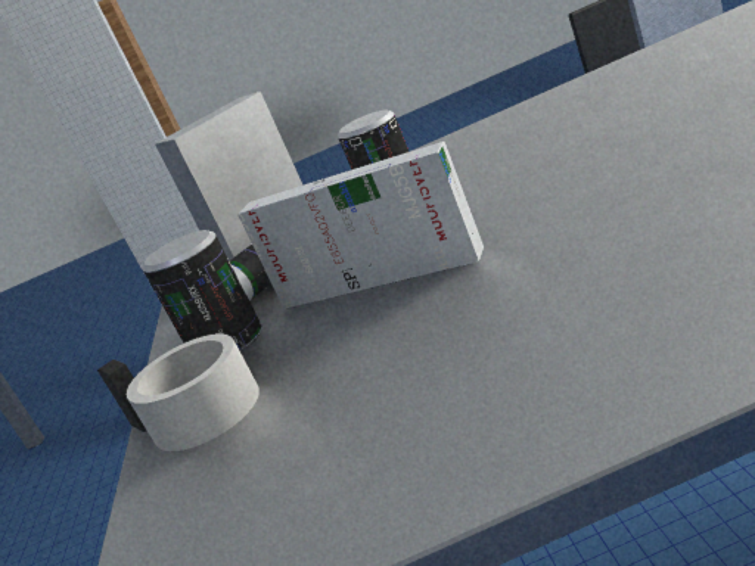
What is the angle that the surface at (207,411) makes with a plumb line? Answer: Approximately 0 deg
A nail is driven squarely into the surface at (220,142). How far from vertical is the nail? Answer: Approximately 90 deg
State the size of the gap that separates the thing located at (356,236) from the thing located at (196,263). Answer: Approximately 2.9 cm
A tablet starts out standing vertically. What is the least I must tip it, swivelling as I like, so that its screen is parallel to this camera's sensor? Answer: Approximately 22 deg
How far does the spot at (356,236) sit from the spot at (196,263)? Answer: Approximately 14.7 cm
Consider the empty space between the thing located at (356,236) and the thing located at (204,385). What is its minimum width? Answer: Approximately 12.2 cm
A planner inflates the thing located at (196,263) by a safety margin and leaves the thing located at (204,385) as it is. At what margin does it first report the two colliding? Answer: Approximately 4.0 cm
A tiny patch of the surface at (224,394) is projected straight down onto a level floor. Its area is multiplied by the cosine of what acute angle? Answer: Approximately 90 deg
